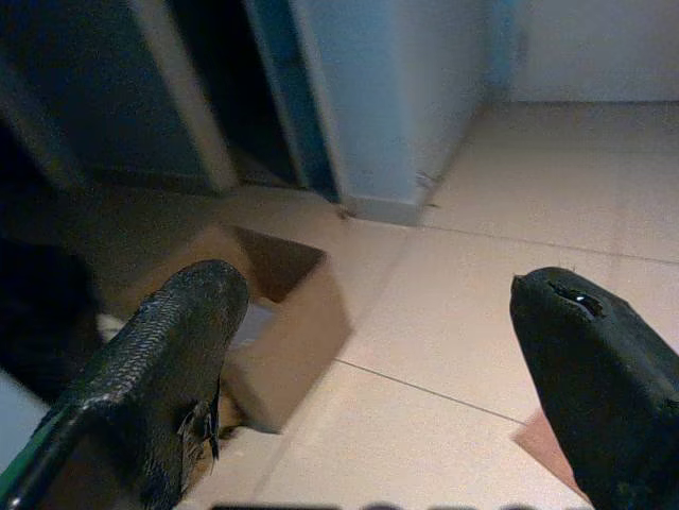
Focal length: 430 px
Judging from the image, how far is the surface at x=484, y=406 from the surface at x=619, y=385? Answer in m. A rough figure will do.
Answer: 0.87m
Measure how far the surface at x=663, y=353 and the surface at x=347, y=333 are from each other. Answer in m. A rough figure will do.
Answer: 0.97m
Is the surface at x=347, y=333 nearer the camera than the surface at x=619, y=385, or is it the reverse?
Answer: the surface at x=619, y=385
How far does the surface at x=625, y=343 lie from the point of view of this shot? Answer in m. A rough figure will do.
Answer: 0.07m
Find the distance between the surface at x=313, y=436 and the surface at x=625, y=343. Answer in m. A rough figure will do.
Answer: 0.90m
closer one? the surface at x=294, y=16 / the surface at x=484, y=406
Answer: the surface at x=484, y=406
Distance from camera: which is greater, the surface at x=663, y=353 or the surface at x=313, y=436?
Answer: the surface at x=313, y=436
